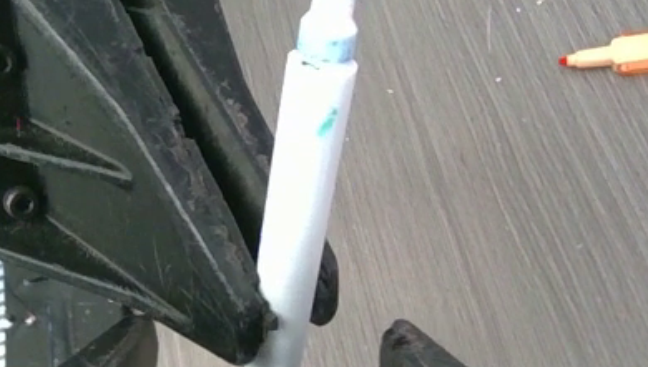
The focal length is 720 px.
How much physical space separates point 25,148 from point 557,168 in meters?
0.374

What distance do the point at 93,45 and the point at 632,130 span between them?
399 millimetres

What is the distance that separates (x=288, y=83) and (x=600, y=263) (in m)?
0.369

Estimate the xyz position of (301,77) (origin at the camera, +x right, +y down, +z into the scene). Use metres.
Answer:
(-0.003, -0.013, 0.092)

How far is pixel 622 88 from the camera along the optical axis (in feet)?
1.519

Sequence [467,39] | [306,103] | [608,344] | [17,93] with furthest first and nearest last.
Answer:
[467,39]
[608,344]
[17,93]
[306,103]

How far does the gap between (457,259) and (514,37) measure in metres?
0.163

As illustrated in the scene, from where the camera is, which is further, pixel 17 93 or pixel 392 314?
pixel 392 314

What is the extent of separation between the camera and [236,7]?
0.601 metres

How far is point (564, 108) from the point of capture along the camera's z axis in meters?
0.470

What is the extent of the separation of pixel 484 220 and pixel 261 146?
0.349 metres

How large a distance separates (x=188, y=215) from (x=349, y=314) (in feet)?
1.148

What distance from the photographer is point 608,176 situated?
1.447 ft

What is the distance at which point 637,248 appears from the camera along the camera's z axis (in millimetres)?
417

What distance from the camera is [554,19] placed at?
50.1cm

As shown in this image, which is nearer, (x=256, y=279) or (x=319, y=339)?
(x=256, y=279)

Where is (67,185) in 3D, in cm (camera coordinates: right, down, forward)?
(-5.1, 0.0, 14.0)

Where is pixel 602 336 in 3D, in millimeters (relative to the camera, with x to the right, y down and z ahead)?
(153, 85, 402)

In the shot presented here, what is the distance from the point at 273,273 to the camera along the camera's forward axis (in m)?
0.107

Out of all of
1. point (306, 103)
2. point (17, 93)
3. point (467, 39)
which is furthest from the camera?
point (467, 39)

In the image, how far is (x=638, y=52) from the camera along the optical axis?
457 mm

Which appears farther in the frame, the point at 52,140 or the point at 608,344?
the point at 608,344

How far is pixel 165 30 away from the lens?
129mm
